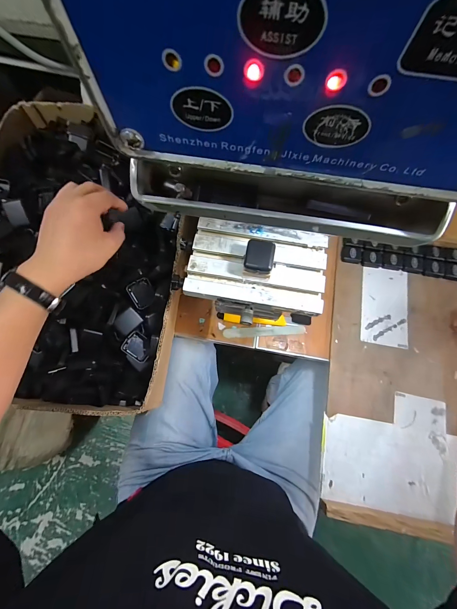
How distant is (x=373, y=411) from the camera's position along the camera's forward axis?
0.519 m

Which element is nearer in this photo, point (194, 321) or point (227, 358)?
point (194, 321)

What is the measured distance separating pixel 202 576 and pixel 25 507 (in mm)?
1235

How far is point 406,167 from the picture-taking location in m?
0.110

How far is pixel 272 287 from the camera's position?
0.375 metres

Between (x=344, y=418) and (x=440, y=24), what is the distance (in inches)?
21.85

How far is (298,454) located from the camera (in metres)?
0.570

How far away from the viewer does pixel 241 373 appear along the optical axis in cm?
121.1

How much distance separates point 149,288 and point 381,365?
49.1cm

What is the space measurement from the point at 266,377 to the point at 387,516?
0.766 meters

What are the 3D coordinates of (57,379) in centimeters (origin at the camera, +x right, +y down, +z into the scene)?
(-26.4, 11.6, 39.7)

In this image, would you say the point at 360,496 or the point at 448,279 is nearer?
the point at 360,496

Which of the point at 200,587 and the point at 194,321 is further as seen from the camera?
the point at 194,321

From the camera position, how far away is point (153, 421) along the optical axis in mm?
530

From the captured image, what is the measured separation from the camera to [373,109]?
91 mm

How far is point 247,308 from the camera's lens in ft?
1.372

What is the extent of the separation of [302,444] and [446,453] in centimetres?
26.1

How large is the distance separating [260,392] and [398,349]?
2.400 feet

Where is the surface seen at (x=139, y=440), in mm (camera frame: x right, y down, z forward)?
(-184, 282, 530)

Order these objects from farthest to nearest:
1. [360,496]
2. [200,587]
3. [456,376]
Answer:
[456,376]
[360,496]
[200,587]

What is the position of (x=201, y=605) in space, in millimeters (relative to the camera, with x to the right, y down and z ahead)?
(-20, 229, 192)

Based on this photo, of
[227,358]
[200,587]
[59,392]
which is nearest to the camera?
[200,587]

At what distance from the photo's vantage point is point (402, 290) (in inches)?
23.58
